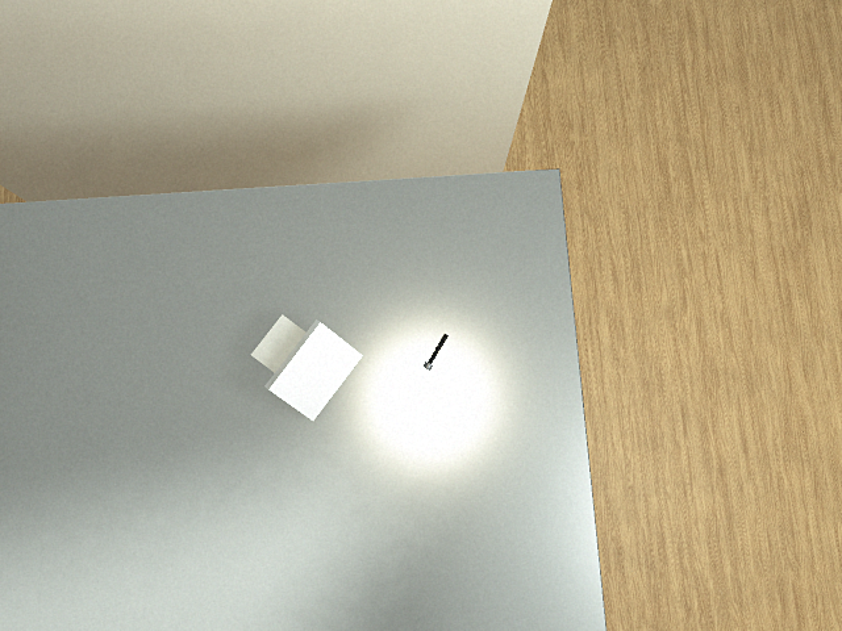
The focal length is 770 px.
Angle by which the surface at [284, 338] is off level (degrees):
0°
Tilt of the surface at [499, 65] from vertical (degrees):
0°
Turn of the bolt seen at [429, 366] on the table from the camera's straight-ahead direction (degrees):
31°
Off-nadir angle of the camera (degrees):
10°
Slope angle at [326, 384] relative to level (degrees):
32°
